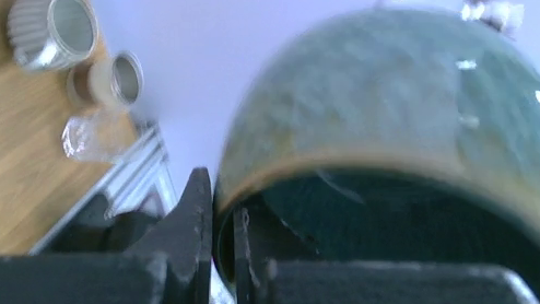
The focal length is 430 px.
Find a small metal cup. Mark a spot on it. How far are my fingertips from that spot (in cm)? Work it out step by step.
Where the fingertips would meet: at (224, 178), depth ~ 14.9 cm
Small metal cup: at (53, 26), depth ~ 51.5 cm
Ahead = object depth - fingertip depth = 51.5 - 14.9 = 36.6 cm
Right of the fingertips ~ -21.3 cm
Down from the fingertips ~ -14.0 cm
Distance = sqrt(ahead**2 + right**2 + down**2) = sqrt(36.6**2 + (-21.3)**2 + (-14.0)**2) = 44.6 cm
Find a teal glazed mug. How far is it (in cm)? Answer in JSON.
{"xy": [399, 136], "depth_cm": 8.9}
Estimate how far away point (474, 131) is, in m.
0.089
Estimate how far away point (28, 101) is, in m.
0.560
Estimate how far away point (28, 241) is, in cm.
53.8
